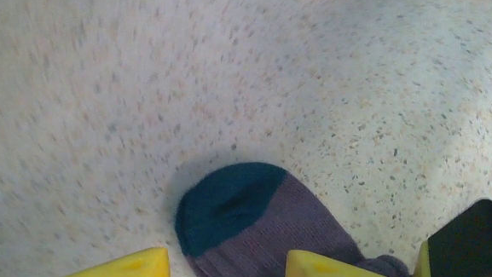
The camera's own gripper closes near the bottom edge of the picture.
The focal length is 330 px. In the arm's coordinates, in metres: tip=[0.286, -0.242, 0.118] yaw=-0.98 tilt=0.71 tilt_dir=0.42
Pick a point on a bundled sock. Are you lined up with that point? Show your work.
Bundled sock: at (250, 213)
Where the gripper would land, going straight down: (202, 245)
Gap right in the picture ≈ 0.026 m
Gap up in the picture ≈ 0.017 m
Picture right, in the arm's axes = (cos(yaw), sin(yaw)) = (cos(-0.98), sin(-0.98)) = (0.557, -0.830)
Picture up, in the arm's axes = (-sin(yaw), cos(yaw)) = (0.830, 0.557)
Move = gap right × picture right + gap up × picture up = 0.026 × (0.557, -0.830) + 0.017 × (0.830, 0.557) = (0.029, -0.012) m
New position = tip + move = (0.286, -0.242) + (0.029, -0.012) = (0.315, -0.254) m
Distance to move = √(0.029² + (-0.012)²) = 0.031 m
Lined up (within 0.02 m)? 0.031 ≥ 0.02, so no
